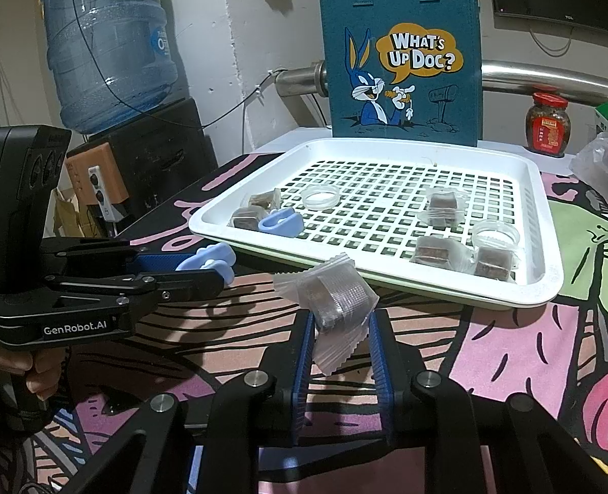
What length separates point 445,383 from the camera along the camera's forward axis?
7.1 cm

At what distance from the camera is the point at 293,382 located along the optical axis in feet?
0.256

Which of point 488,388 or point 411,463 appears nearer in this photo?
point 411,463

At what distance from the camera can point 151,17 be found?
407mm

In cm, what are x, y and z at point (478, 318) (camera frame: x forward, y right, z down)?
(18.0, 11.4, 4.9)

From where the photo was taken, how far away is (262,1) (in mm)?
519

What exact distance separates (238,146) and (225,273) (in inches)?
19.87

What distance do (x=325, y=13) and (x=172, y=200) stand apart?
0.392 metres

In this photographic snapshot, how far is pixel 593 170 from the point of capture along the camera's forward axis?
0.820 feet

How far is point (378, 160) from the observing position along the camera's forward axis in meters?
0.399

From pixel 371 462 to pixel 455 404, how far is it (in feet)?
0.296

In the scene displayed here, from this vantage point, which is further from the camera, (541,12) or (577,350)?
(541,12)

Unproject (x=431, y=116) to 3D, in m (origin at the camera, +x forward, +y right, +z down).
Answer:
(0.439, 0.199, -0.209)

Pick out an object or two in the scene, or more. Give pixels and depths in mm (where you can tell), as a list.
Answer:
- wrapped brown cube (339, 299): 120 mm
- white slotted tray (536, 212): 206 mm
- blue clip (281, 221): 267 mm
- water bottle (106, 35)

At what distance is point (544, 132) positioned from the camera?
0.370m

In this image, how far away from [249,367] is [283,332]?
3.5cm

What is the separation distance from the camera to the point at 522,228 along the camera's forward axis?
0.228m

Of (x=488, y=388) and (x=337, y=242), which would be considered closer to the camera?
(x=488, y=388)
